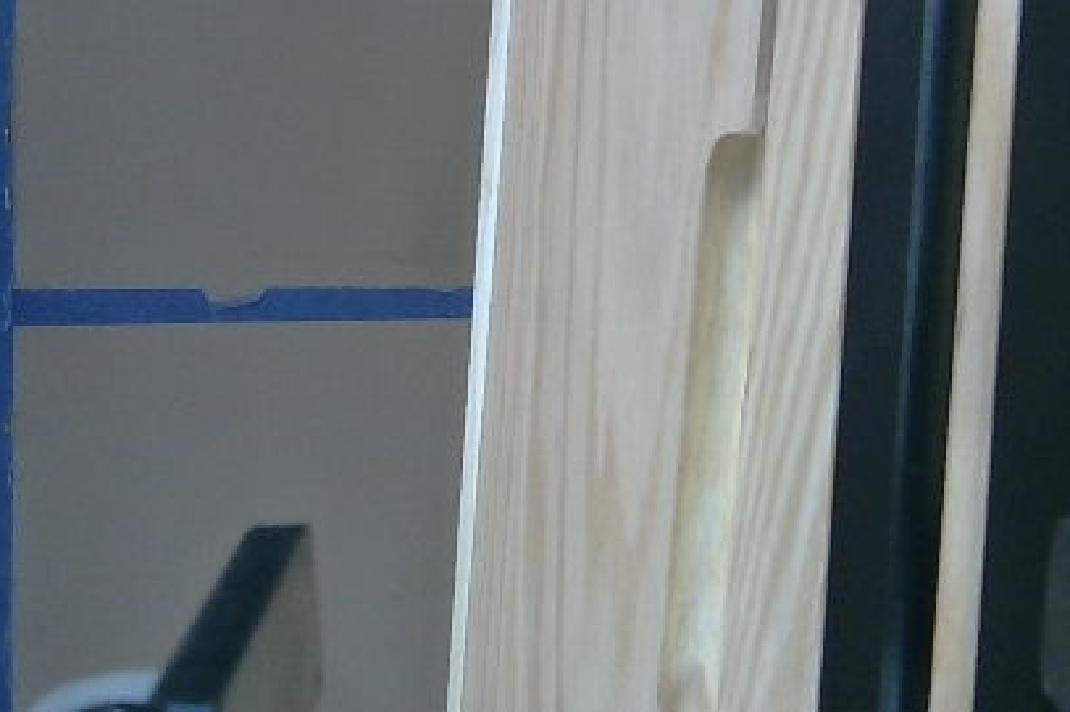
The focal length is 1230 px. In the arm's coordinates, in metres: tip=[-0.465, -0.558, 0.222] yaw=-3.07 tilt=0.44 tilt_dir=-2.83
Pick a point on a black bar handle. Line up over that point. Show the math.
Black bar handle: at (903, 429)
Going straight down, the gripper lands at: (337, 329)
Error right in the image ~ 0.010 m
Error up in the image ~ 0.023 m (measured parallel to the ground, though from here the point appears below the landing spot)
Image right, in the arm's axes = (cos(yaw), sin(yaw)) = (cos(-3.07), sin(-3.07)) = (-0.997, -0.072)
Image up, in the arm's axes = (-sin(yaw), cos(yaw)) = (0.072, -0.997)
Move = error right * image right + error up * image up = 0.010 * (-0.997, -0.072) + 0.023 * (0.072, -0.997) = (-0.008, -0.024) m
Target = tip + move = (-0.465, -0.558) + (-0.008, -0.024) = (-0.473, -0.582) m
Length of the move = sqrt((-0.008)**2 + (-0.024)**2) = 0.025 m
Lined up before moving (within 0.02 m)? 0.025 >= 0.02, so no
